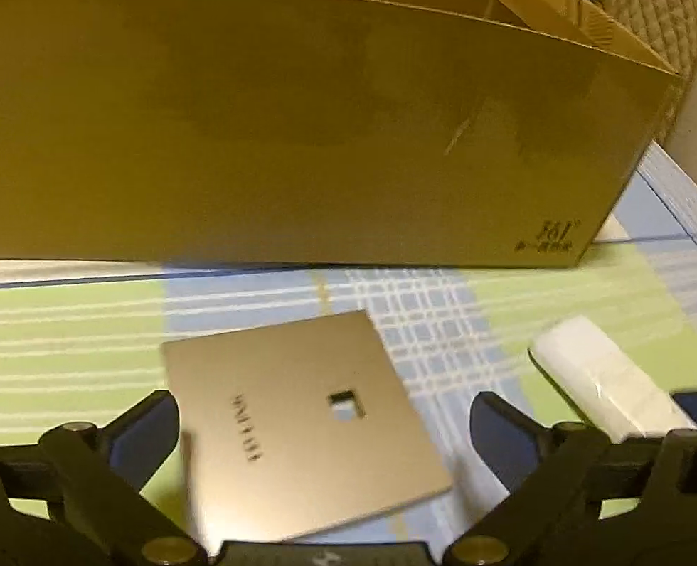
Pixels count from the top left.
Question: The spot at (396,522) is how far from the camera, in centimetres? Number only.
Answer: 17.3

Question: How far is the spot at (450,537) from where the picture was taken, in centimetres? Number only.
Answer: 17.2

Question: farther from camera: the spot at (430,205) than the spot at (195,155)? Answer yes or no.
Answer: Yes.

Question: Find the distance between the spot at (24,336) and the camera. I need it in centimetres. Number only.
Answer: 18.9

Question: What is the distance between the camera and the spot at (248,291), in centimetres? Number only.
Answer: 23.2

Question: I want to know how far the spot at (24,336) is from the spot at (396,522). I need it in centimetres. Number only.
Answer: 16.3

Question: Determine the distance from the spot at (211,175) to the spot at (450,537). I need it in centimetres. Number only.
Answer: 16.2

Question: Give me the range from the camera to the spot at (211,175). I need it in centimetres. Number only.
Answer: 19.7

